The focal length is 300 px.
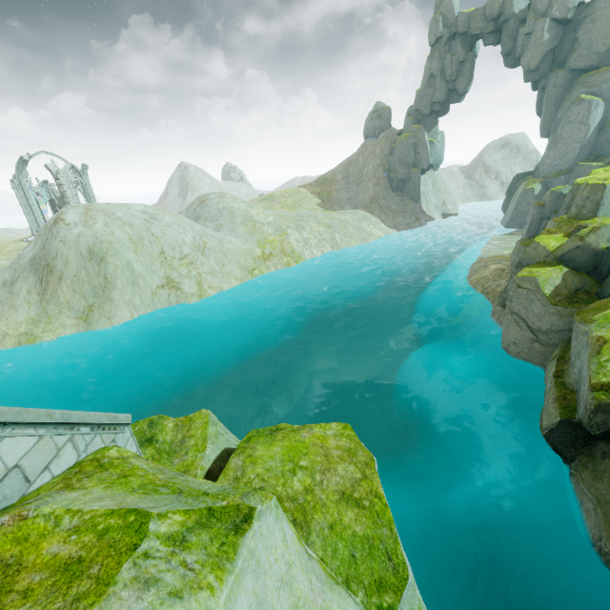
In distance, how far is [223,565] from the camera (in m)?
3.03

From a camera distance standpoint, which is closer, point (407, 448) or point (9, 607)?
point (9, 607)

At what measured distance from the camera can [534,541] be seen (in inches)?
372

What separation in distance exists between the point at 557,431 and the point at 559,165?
139 ft

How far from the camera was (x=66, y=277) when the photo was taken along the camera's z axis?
23.9m

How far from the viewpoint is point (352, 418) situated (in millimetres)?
21734

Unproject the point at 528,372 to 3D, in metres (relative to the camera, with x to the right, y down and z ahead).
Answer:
(11.39, 3.43, 15.55)

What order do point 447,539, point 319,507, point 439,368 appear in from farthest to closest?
1. point 439,368
2. point 447,539
3. point 319,507

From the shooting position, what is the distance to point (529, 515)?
32.7 feet

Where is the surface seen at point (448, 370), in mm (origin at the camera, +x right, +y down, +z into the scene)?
(8172, 3719, 17375)

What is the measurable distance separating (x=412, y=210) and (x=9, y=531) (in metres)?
53.8

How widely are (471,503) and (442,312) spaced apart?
1667 centimetres

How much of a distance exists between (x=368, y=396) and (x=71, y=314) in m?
25.2

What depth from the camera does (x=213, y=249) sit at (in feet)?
99.7

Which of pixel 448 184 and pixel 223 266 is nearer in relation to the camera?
pixel 223 266

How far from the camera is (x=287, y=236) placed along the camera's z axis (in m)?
36.8

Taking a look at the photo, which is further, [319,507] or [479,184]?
[479,184]

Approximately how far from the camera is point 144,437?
267 inches

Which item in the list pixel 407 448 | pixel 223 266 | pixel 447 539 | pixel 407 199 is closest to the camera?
pixel 447 539

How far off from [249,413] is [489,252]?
27989 millimetres

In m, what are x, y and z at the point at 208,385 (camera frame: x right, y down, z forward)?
(-7.27, 6.05, 22.91)

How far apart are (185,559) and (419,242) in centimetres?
4934

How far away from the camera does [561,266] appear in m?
14.2
